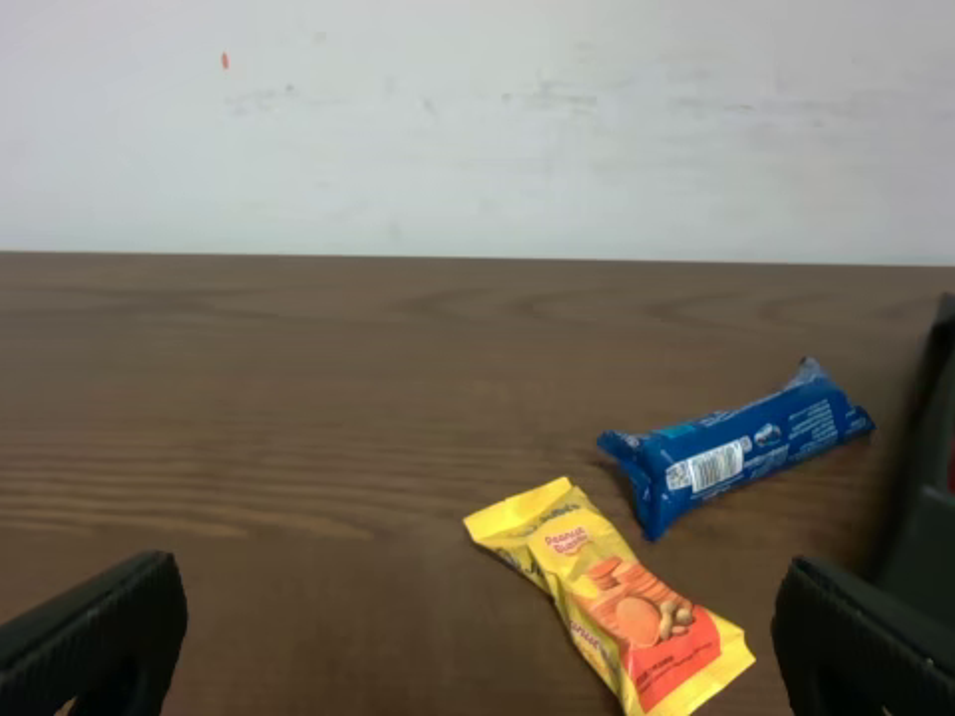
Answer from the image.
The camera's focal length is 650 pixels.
How far ahead of the fingertips is the blue packet, measured along the gripper's pointing direction? Tell me briefly.

Around 19.0 centimetres to go.

In this picture, the blue packet is left of the gripper or right? Tell me briefly.

For the blue packet, it's right.

